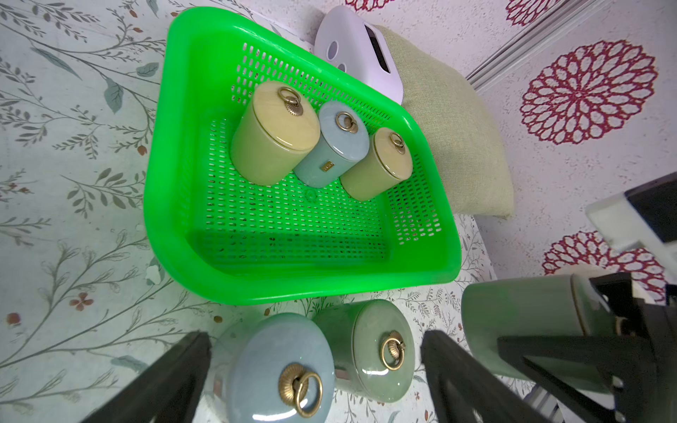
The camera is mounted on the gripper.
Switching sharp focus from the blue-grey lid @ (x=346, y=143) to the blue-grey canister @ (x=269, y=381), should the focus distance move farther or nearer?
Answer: nearer
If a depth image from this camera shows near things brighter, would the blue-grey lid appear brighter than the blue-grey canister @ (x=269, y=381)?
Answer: no
